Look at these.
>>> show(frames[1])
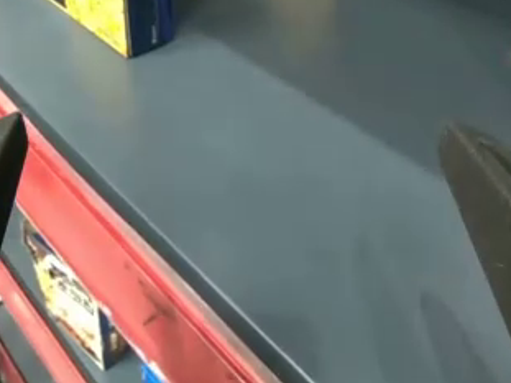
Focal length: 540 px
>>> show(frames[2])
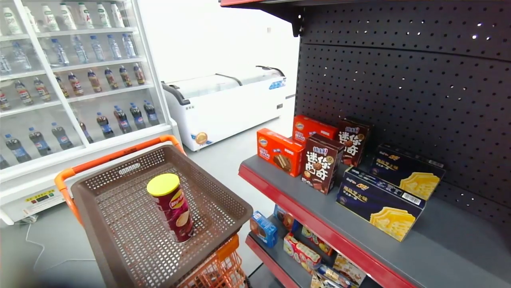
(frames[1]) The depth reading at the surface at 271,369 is 22 centimetres.
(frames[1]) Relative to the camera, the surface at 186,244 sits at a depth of 25 centimetres.
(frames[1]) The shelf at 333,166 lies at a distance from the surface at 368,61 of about 10 centimetres.
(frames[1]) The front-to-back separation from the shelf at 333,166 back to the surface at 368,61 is 6 centimetres.
